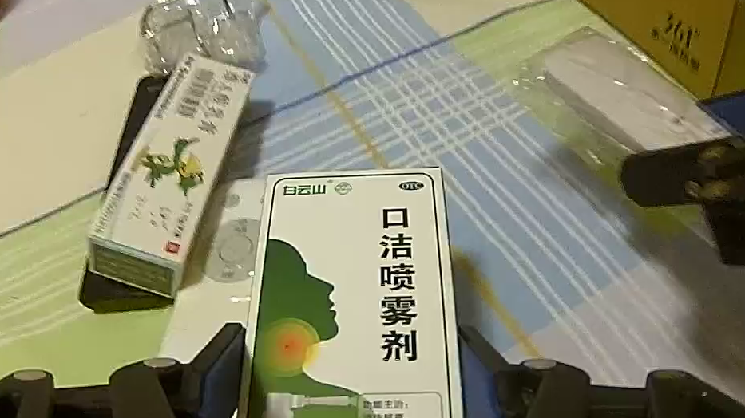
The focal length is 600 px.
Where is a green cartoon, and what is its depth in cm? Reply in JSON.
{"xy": [162, 179], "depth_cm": 23.2}
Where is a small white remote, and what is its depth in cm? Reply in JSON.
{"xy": [233, 233], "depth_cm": 24.0}
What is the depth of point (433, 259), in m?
0.155
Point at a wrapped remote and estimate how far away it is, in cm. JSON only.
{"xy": [614, 90], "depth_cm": 19.6}
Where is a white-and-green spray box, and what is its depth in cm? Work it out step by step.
Position in the image: (357, 321)
Edge pixels: (247, 339), (457, 333)
Apparent span = sqrt((457 - 247)**2 + (339 - 333)**2) = 210 px
Physical span ~ 5.2 cm
Depth = focal length * physical span / apparent span = 600 * 5.2 / 210 = 14.9 cm
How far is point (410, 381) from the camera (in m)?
0.134
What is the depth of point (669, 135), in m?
0.181
